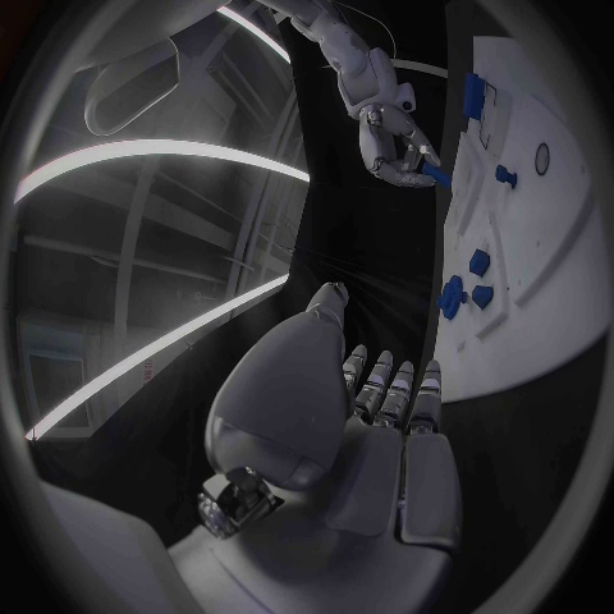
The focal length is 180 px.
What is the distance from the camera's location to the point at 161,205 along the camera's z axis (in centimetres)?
137.1
